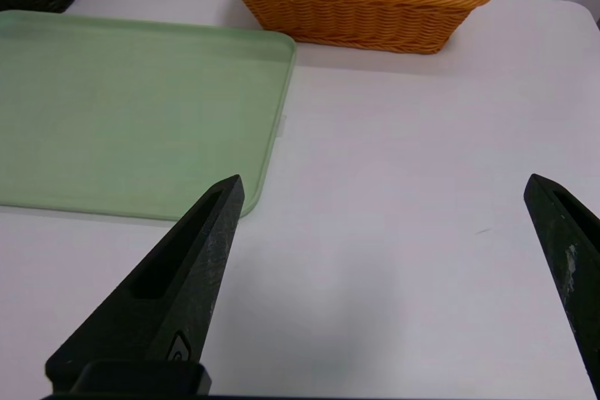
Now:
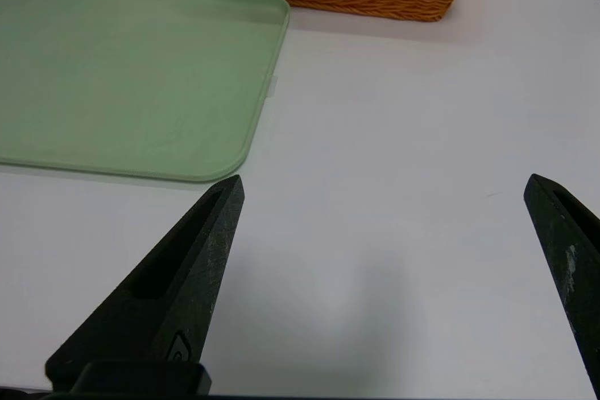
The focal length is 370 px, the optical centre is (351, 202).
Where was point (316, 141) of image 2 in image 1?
[323, 181]
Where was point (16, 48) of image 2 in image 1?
[48, 94]
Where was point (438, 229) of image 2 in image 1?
[435, 265]
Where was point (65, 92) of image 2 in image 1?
[93, 137]
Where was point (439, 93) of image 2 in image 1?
[438, 129]
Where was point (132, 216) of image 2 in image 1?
hidden
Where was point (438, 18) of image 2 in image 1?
[436, 50]
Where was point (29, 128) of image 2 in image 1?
[64, 174]
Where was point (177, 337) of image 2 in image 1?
on the gripper
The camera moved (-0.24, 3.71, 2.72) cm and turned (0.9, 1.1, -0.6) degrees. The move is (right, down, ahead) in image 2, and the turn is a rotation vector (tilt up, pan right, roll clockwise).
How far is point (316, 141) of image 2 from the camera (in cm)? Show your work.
In image 1: (323, 181)
Lens distortion: small
Corrected for the turn = (323, 181) rotated by (-0.9, -1.1, 0.6) degrees = (316, 186)
Shift in y = 186 − 141 = 45 px
Pixels from centre = 186 − 202 = -16 px
Depth = (focal length × move down − pixels from centre × move ahead) ÷ shift = (370 × 3.71 − (-16) × 2.72) ÷ 45 = (1372.7 − (-43.52)) ÷ 45 = 1416.22 ÷ 45 = 31.5 cm
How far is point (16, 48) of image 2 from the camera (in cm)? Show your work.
In image 1: (48, 94)
Lens distortion: small
Corrected for the turn = (48, 94) rotated by (-0.9, -1.1, 0.6) degrees = (39, 95)
Shift in y = 95 − 48 = 47 px
Pixels from centre = 95 − 202 = -107 px
Depth = (focal length × move down − pixels from centre × move ahead) ÷ shift = (370 × 3.71 − (-107) × 2.72) ÷ 47 = (1372.7 − (-291.04)) ÷ 47 = 1663.74 ÷ 47 = 35.4 cm
